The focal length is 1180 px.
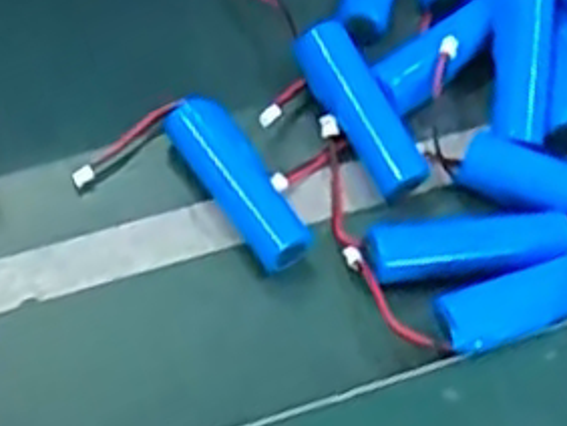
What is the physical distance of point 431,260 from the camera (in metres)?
0.393

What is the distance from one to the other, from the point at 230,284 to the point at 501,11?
0.474 feet

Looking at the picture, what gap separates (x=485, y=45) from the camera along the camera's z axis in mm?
439

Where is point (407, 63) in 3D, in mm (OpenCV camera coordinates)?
(45, -54, 430)

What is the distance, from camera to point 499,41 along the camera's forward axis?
433 mm

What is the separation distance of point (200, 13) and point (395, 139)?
0.095 meters

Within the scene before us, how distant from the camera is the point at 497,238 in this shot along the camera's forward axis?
1.296 ft

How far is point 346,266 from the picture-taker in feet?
1.322

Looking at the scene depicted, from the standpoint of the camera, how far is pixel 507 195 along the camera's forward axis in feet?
1.354

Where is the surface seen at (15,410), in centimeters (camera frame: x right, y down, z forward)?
(-8.2, 6.0, 35.8)

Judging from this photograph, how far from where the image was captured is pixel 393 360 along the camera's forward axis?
37.6 cm

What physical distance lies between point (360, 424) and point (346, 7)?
166 millimetres

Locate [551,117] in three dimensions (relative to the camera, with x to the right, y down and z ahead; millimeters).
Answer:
(95, -34, 424)

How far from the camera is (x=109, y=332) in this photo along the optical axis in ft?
1.238

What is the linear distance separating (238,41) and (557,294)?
0.154m

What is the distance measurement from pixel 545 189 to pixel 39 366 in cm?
18.0

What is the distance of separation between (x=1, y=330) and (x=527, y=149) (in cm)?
18.8

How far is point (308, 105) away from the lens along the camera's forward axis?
1.426 feet
